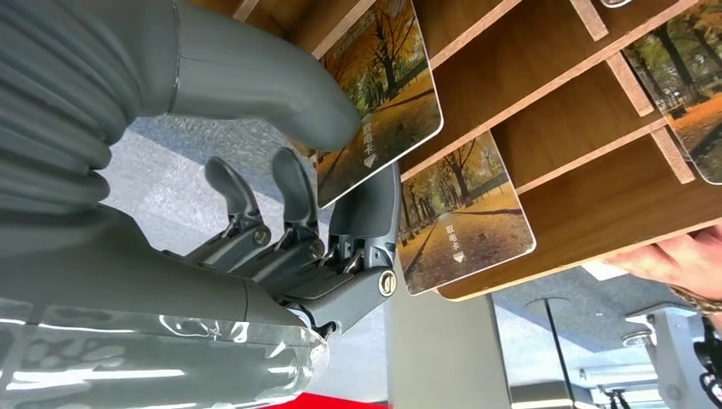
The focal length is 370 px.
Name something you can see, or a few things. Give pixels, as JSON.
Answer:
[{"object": "autumn-tree card", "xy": [383, 102]}, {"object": "rack", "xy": [579, 128]}]

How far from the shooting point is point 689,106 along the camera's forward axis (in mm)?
95

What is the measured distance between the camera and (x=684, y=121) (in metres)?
0.096

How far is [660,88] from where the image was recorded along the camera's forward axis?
9.9 cm
